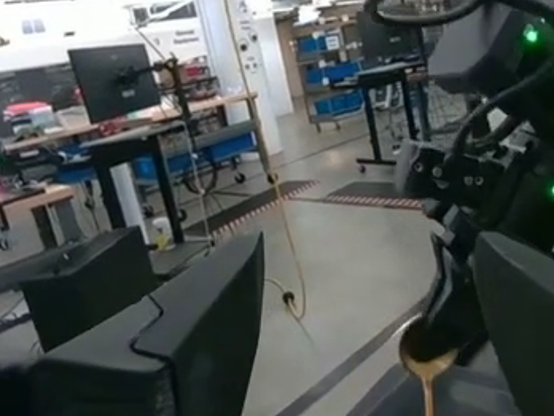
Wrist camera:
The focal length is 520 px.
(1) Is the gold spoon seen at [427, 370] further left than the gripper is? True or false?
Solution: False
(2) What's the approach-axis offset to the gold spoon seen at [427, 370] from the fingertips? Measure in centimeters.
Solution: 16.7 cm more.
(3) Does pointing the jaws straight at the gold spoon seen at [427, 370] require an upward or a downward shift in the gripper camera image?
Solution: Down, toward the gold spoon seen at [427, 370].
